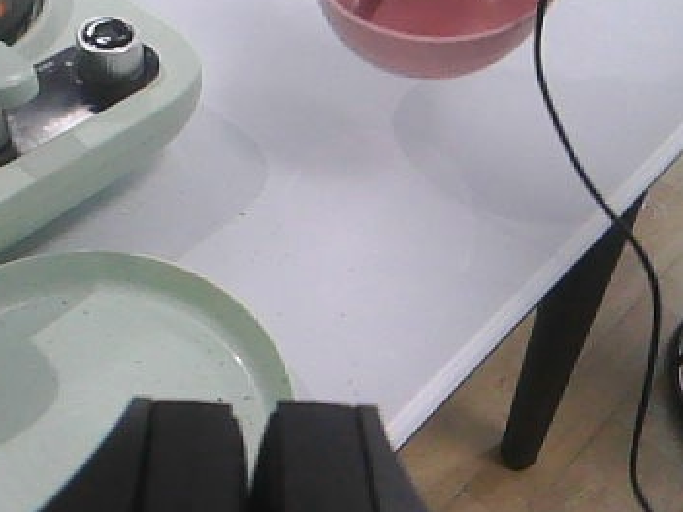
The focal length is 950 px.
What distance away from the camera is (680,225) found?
1696 mm

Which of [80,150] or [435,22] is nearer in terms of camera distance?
[80,150]

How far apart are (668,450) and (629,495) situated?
10.1 centimetres

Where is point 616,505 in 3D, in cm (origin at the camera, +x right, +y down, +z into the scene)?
(36.2, 33.1, 131.0)

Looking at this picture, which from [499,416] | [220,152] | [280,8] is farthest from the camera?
[499,416]

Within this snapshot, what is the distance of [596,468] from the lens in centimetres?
134.3

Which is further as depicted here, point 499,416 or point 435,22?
point 499,416

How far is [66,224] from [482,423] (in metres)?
0.972

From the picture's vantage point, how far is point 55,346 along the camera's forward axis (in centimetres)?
42.7

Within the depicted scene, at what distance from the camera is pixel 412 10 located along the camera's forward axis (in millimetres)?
555

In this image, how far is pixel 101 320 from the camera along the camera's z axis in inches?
17.33

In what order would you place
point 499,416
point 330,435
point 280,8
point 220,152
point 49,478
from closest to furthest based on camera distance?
point 330,435
point 49,478
point 220,152
point 280,8
point 499,416

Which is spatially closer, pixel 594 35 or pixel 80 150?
pixel 80 150

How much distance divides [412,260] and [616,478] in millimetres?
951

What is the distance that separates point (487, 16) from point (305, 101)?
0.116m

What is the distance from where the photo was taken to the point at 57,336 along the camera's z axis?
16.96 inches

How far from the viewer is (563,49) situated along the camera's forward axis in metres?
0.643

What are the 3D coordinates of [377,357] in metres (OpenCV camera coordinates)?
(0.017, 0.048, 0.453)

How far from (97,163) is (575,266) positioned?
0.842ft

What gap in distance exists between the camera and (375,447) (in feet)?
0.345

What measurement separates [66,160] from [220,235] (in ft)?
0.309

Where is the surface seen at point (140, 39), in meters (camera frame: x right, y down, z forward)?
(-0.102, -0.110, 0.475)

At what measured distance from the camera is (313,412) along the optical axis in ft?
0.364
